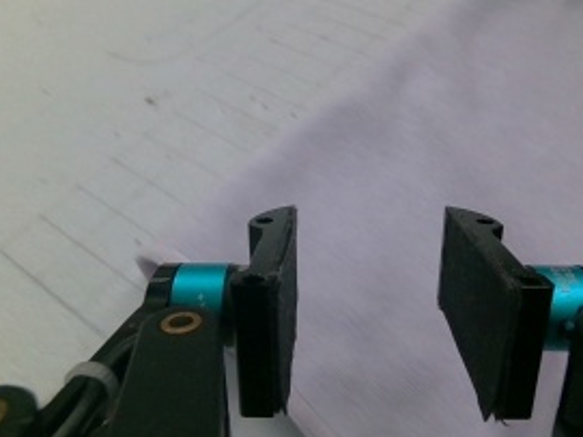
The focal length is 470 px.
what depth is the cloth @ x=472, y=128 at
(Use none if it's out of view.) 22.8cm.
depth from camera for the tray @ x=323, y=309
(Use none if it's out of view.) none
